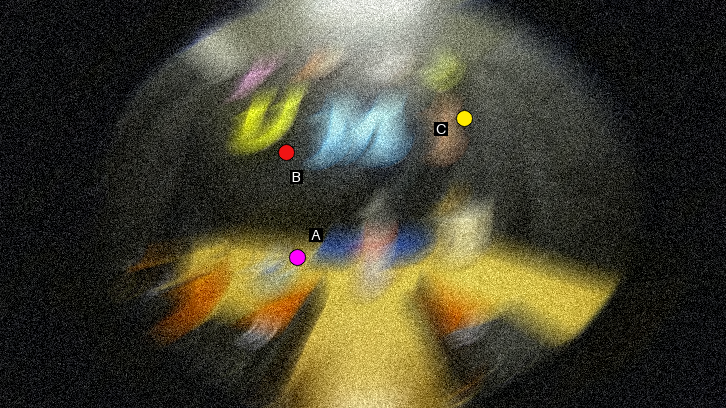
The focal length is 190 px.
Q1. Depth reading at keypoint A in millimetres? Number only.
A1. 516

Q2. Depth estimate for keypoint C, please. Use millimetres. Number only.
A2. 687

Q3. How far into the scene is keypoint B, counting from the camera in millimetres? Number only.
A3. 652

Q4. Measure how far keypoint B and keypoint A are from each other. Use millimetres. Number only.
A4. 463

